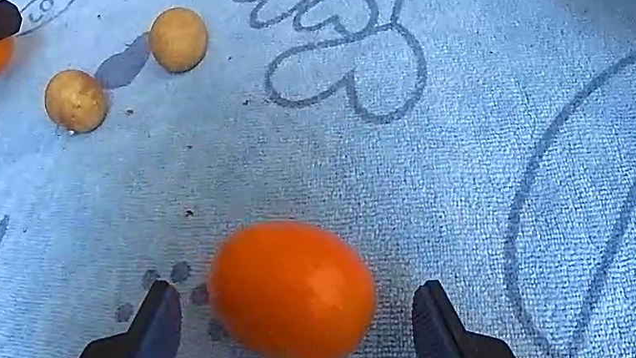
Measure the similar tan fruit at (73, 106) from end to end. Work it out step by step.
True size ≈ 2.4 cm
Edge pixels: (65, 128), (87, 73)
Size in pixels = √((87 - 65)² + (128 - 73)²) = 59 px
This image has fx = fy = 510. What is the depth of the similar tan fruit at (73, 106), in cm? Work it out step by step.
Depth = focal length × true size / size in pixels = 510 × 2.4 / 59 = 20.7 cm
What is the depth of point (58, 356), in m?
0.146
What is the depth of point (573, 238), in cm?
12.5
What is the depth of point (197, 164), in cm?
18.1
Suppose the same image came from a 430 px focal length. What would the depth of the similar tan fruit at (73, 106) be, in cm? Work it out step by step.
Depth = focal length × true size / size in pixels = 430 × 2.4 / 59 = 17.5 cm
